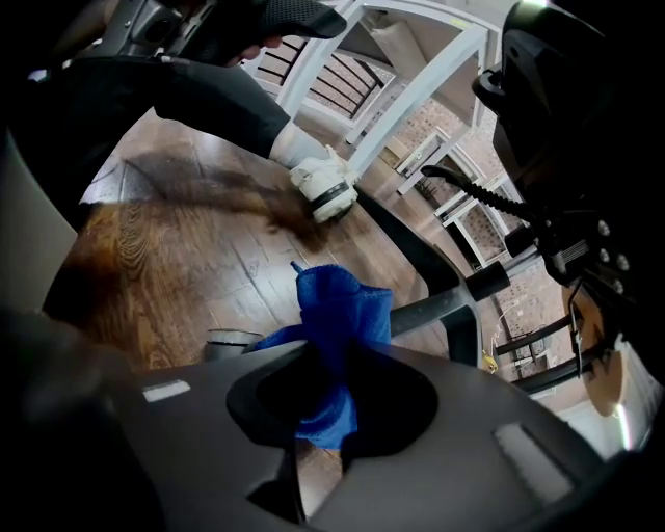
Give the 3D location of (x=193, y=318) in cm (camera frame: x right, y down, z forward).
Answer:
(-16.7, 6.8, 14.6)

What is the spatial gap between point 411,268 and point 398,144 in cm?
183.0

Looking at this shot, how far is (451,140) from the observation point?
28.07 inches

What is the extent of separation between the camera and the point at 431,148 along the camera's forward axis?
1659mm

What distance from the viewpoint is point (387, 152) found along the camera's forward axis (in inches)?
65.59

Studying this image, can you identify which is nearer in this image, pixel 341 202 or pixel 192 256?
pixel 192 256

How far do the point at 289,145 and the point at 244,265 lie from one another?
21.0cm

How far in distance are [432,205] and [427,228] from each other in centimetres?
149.1

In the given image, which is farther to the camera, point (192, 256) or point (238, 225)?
point (238, 225)

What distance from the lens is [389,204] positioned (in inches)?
30.12

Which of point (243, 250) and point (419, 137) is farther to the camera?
point (419, 137)

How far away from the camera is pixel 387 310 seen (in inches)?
4.64

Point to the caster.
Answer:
[231, 338]

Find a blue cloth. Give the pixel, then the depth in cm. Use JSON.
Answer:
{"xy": [338, 312], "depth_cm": 10.0}

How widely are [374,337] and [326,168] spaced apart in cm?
27.1

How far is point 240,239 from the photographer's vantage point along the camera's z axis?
0.233 metres

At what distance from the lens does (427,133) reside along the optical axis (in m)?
1.750

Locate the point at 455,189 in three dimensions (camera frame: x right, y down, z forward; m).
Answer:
(1.775, -1.052, 1.830)

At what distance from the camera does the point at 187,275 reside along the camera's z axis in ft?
0.532
